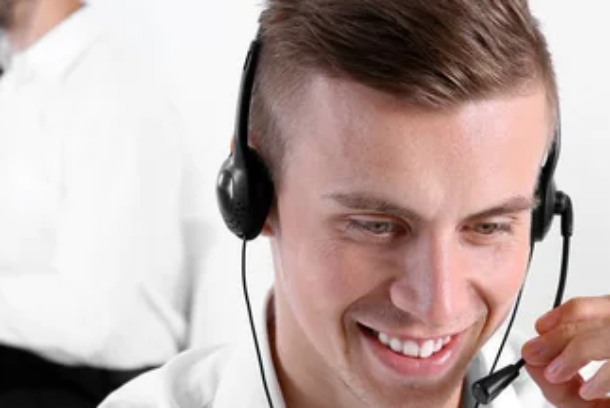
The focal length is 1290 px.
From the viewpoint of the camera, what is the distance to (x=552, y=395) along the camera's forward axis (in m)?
0.79

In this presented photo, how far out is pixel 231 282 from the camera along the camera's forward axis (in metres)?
1.46

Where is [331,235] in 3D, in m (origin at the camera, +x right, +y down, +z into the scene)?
(0.02, 0.02, 0.75)

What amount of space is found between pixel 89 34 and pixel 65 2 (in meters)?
0.08

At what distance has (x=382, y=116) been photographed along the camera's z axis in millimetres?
719

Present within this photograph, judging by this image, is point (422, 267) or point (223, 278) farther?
point (223, 278)

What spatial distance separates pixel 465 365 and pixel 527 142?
16 cm

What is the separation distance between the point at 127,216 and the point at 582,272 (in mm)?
525

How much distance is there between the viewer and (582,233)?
47.3 inches

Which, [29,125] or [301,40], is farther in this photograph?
[29,125]

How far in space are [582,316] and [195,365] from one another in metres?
0.25

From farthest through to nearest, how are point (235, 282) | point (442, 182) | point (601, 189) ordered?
point (235, 282)
point (601, 189)
point (442, 182)

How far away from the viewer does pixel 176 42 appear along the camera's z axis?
4.71 feet

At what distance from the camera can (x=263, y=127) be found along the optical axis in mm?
820

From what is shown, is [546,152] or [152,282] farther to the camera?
[152,282]

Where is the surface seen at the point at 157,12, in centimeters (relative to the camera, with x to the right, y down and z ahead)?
(-17, -23, 152)

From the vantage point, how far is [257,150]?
32.6 inches

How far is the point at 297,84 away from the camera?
776 millimetres

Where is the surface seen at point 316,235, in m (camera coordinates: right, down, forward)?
(0.01, 0.02, 0.76)

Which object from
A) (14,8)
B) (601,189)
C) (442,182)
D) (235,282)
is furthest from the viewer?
(14,8)

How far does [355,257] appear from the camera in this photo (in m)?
0.74

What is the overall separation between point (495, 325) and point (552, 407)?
0.41 feet

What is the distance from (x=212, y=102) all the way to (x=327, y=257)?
680 millimetres
